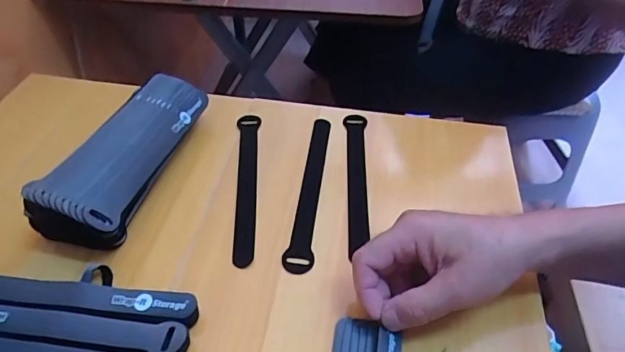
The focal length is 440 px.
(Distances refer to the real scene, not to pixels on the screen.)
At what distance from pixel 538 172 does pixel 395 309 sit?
2.559 feet

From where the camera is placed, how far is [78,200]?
0.349 m

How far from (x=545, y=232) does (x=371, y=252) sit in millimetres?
123

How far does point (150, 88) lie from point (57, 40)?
0.373m

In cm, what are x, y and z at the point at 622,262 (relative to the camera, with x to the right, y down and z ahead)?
(23.0, 6.4, 32.7)

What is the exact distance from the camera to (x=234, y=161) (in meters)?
0.468

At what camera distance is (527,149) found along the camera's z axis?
0.907m

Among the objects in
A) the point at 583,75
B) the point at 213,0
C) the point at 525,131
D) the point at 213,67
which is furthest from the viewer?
the point at 213,67

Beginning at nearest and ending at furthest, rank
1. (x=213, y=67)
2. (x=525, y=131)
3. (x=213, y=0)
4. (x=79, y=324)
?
(x=79, y=324)
(x=213, y=0)
(x=525, y=131)
(x=213, y=67)

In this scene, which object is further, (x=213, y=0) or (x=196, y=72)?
(x=196, y=72)

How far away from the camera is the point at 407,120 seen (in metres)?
0.504

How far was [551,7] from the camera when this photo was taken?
676 millimetres

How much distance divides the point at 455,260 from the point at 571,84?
0.602 meters

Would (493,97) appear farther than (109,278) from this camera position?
Yes

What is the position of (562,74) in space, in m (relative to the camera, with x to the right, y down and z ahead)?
(0.416, -0.169, 0.732)

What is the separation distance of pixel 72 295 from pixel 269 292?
5.87 inches

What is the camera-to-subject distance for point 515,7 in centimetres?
71.3

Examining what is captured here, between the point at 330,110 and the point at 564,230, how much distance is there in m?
0.285

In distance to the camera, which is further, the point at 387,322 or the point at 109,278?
the point at 109,278

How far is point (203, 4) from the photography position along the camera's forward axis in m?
0.642

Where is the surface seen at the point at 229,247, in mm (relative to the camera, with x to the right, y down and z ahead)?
(-75, 64, 394)

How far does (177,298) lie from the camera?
1.094ft

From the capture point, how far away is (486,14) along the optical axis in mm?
750
